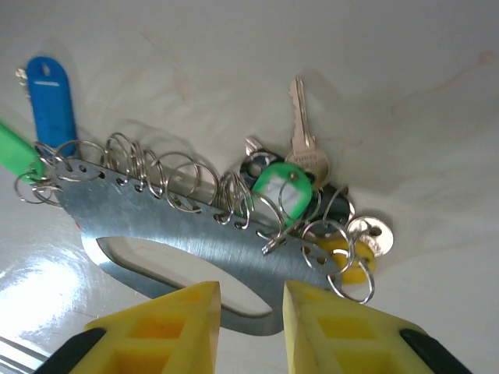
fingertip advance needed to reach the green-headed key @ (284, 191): 3.9 cm
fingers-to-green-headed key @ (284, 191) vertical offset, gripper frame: Up by 1.6 cm
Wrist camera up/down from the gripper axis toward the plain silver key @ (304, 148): Up
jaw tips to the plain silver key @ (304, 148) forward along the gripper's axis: 4.6 cm
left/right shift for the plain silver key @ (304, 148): Right by 2.0 cm
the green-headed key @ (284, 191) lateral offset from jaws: Right by 1.3 cm
